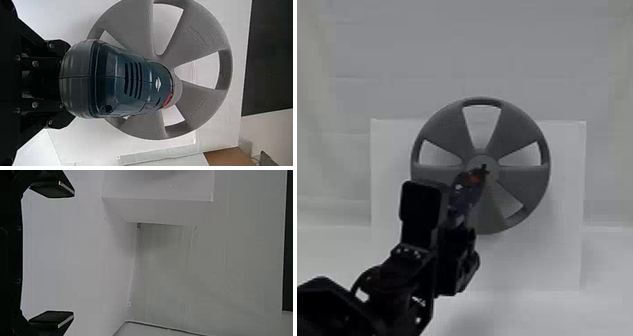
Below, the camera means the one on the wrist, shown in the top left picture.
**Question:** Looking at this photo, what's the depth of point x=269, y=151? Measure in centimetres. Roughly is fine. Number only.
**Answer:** 136

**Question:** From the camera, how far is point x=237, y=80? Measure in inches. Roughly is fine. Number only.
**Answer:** 41

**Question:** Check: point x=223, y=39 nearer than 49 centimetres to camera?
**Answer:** Yes

